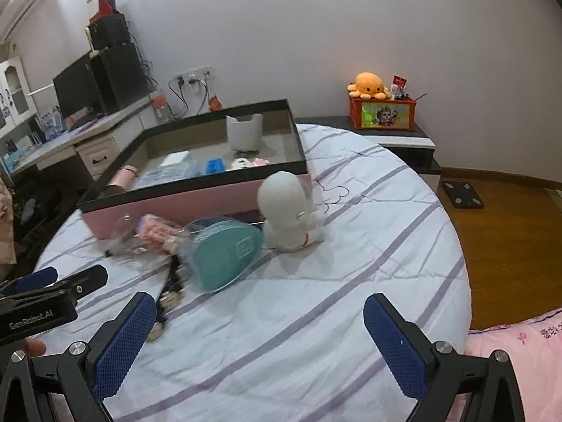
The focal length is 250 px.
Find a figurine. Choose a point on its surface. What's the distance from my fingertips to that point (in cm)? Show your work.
Where the fingertips would meet: at (260, 293), depth ≈ 12.9 cm
Figurine: at (287, 211), depth ≈ 18.5 cm
Forward = object depth - fingertip depth = 18.5 - 12.9 = 5.6 cm
Right of the fingertips ≈ 2.1 cm
Down from the fingertips ≈ -4.7 cm
Total distance = √(forward² + right² + down²) = √(5.6² + 2.1² + (-4.7)²) = 7.6 cm
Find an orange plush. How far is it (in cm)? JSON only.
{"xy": [368, 85], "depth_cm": 94.0}
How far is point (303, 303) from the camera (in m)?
0.175
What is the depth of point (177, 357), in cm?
15.8
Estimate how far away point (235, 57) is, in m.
1.134
